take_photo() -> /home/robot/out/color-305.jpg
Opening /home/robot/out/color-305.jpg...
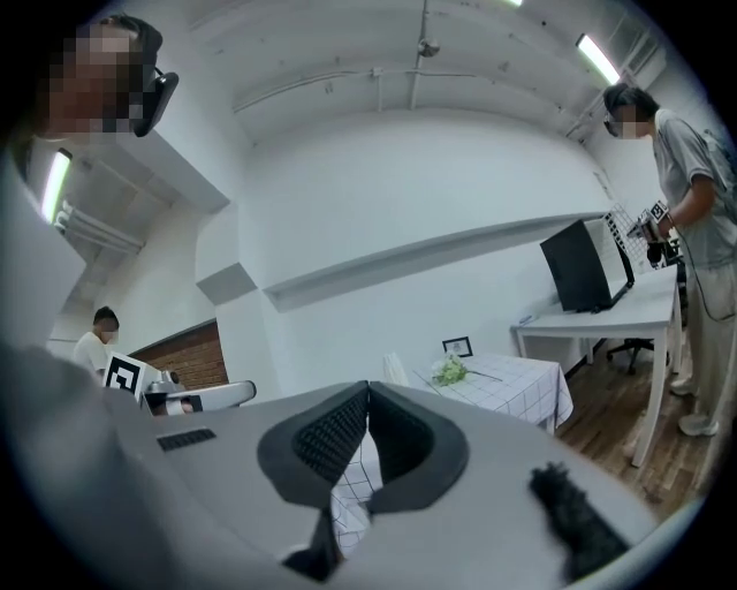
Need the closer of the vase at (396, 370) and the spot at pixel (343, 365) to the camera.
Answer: The vase at (396, 370).
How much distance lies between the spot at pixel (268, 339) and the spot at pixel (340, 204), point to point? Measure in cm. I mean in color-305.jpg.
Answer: 94.9 cm.
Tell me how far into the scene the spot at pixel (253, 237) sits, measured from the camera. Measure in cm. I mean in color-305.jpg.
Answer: 101.1 cm.
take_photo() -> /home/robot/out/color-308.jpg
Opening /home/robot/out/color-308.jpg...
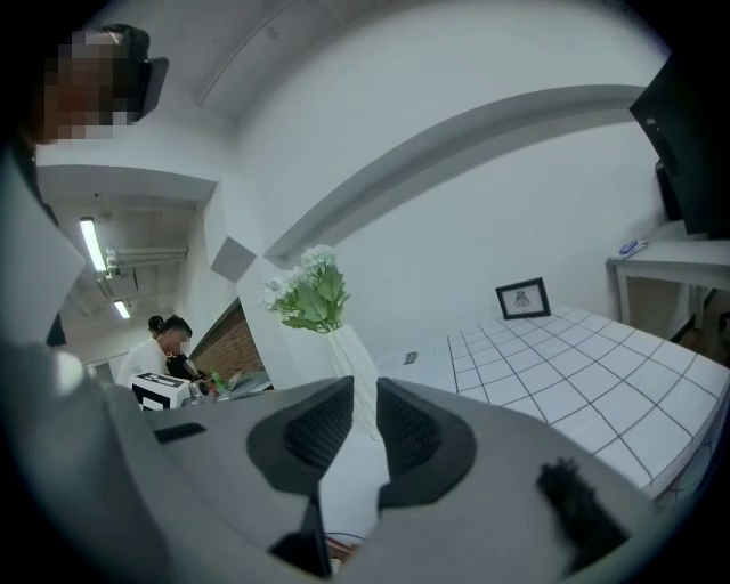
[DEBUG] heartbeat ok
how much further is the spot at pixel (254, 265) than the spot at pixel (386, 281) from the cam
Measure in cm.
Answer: 12.3 cm.
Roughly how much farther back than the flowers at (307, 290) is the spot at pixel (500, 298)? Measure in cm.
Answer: 21.8 cm.
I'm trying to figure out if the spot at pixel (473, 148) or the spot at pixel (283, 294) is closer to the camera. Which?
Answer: The spot at pixel (283, 294).
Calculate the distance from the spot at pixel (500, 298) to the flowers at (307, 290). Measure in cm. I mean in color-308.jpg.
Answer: 56.9 cm.
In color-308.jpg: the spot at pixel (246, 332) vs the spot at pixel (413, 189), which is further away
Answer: The spot at pixel (246, 332).
